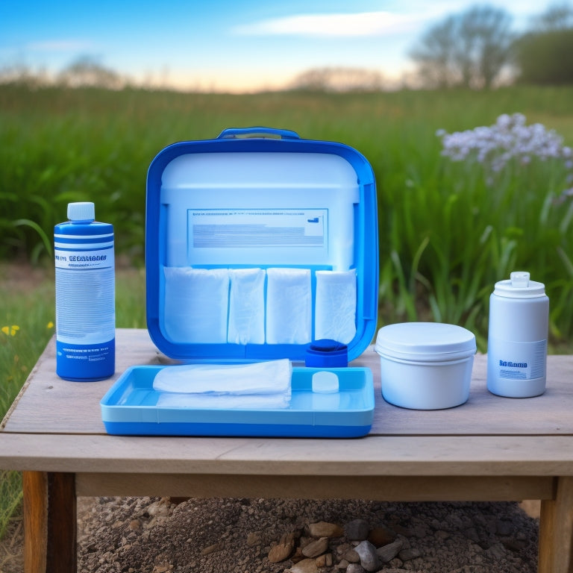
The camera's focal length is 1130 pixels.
range to the folded white cloth @ (227, 383): 1.30 meters
the blue plastic case @ (257, 280) distance from viewpoint: 1.49 meters
distance camera to the white bottle with blue label @ (85, 296): 1.35 meters
camera-to-white round container @ (517, 337) distance: 1.32 meters
the light blue tray @ (277, 422) camera distance: 1.23 meters
